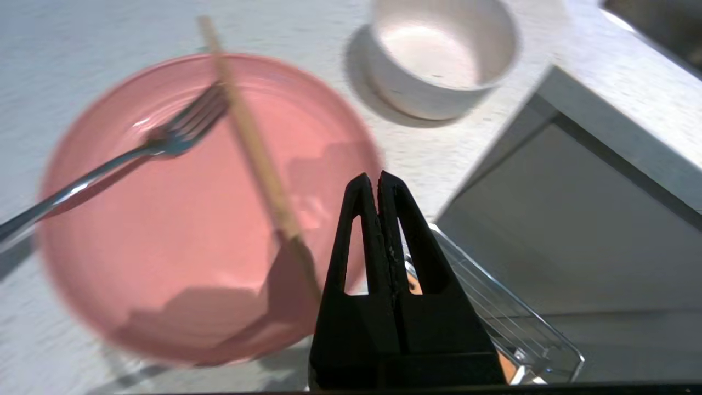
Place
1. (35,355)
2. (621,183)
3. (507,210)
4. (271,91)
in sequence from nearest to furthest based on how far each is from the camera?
(35,355) → (271,91) → (621,183) → (507,210)

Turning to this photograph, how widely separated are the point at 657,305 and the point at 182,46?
2.272 feet

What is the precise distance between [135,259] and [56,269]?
0.040 metres

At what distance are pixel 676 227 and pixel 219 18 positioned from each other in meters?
0.535

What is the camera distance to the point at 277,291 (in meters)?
0.234

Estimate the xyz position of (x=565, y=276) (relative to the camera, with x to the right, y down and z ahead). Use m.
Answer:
(0.369, 0.127, 0.599)

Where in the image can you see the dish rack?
(510, 324)

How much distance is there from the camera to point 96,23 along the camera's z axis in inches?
12.09

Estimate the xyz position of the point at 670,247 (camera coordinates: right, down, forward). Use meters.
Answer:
(0.388, 0.054, 0.422)

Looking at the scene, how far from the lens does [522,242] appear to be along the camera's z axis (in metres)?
0.606

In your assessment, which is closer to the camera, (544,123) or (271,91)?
(271,91)

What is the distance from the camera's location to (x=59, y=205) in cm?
22.0

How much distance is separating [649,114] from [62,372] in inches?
20.56

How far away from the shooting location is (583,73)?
35.6cm

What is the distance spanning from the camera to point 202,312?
22.1cm

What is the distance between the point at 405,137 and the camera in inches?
11.83

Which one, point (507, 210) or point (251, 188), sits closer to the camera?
point (251, 188)

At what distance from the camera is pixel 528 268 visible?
2.135ft
